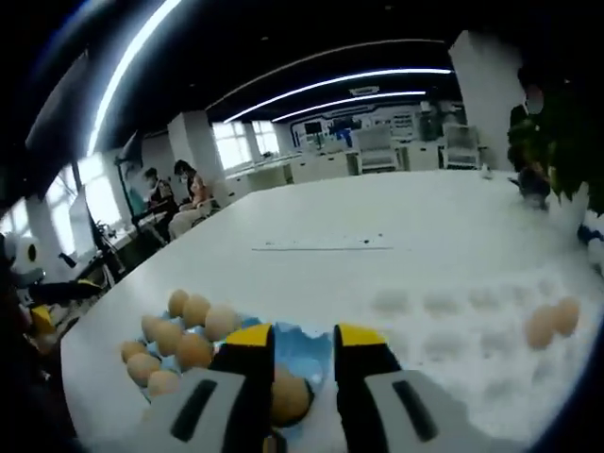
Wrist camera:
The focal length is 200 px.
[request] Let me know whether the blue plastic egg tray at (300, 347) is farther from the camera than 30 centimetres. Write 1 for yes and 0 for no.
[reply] 0
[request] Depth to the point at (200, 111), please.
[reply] Around 338.9 centimetres
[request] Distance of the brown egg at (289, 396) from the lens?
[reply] Around 9.6 centimetres
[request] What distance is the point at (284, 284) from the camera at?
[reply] Around 28.8 centimetres
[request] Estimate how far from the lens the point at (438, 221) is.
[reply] Around 33.3 centimetres
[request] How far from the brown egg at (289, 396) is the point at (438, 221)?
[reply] Around 38.8 centimetres
